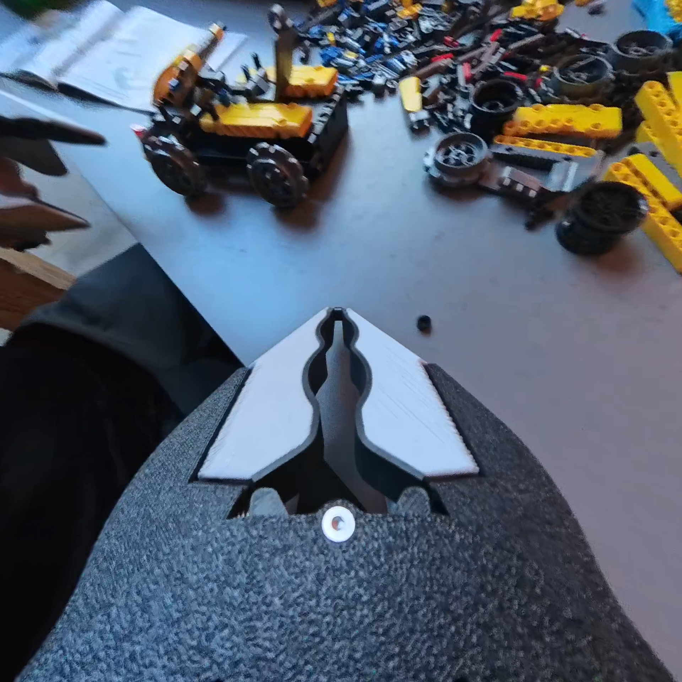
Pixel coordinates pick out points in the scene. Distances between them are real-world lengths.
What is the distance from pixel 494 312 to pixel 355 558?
0.139 metres

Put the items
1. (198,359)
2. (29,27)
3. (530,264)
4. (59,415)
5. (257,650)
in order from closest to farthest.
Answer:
(257,650) < (530,264) < (59,415) < (198,359) < (29,27)

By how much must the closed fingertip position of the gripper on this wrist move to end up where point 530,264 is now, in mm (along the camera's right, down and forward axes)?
(104, -28, 4)

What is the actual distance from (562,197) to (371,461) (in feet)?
0.631

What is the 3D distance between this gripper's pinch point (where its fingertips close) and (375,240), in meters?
0.060

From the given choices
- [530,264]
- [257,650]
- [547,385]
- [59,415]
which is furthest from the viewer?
[59,415]

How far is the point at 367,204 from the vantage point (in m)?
0.190

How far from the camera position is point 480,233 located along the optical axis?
0.168m

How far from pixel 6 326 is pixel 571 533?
4.168 ft

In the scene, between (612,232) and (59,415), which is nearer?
(612,232)

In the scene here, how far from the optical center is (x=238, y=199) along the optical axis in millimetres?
212

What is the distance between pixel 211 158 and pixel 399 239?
5.70 inches

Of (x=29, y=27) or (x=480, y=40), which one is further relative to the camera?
(x=29, y=27)

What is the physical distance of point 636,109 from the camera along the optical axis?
0.175 metres

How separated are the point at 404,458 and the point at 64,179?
6.872 ft

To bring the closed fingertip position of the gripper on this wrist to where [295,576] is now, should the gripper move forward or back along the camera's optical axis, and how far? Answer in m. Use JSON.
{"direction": "back", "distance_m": 0.108}

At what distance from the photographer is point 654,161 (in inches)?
6.24

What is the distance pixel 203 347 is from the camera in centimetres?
28.9

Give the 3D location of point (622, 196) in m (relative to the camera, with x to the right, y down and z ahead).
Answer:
(0.140, -0.072, 0.142)

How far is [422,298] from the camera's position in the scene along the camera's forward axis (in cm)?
16.0

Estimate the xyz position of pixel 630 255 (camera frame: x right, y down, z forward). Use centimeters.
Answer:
(15.1, -4.4, 14.9)

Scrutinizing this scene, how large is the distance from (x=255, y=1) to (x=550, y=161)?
37.2cm

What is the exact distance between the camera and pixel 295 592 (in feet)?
0.143

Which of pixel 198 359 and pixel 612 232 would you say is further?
pixel 198 359

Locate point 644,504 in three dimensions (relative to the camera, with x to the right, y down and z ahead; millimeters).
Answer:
(120, 64, 113)

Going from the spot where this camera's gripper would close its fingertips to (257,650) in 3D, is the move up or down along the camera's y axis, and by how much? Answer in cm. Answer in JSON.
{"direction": "down", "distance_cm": 5.5}

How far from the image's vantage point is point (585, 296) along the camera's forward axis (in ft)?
0.477
